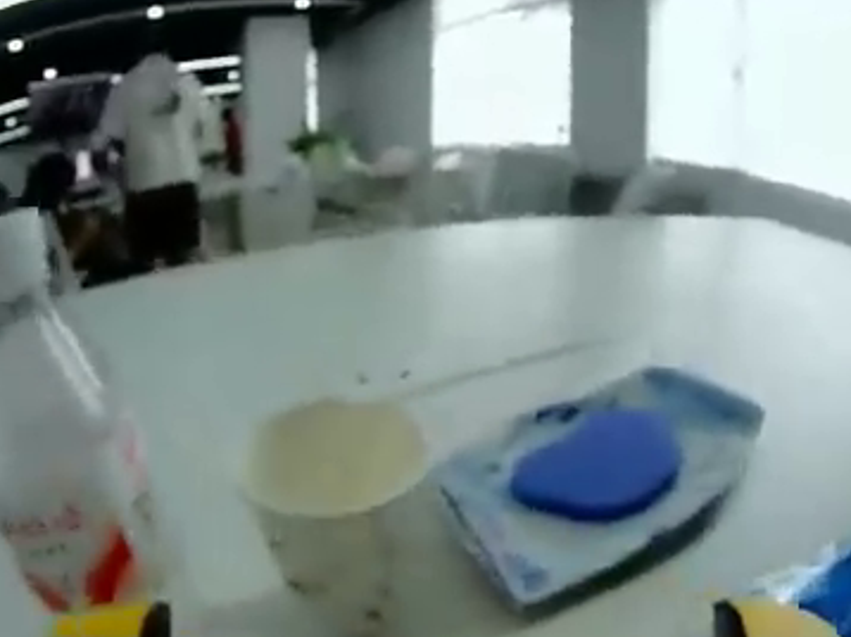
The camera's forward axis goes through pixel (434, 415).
### Give the 3D coordinates of the paper cup relative to the camera origin, in cm, with the axis convention x right, y up, z backward.
(-3.6, -2.5, -16.8)

### I need the 3D location of the bottle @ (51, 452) in the camera's coordinate frame (x right, y up, z backward). What is it in cm?
(-10.1, -1.5, -10.3)

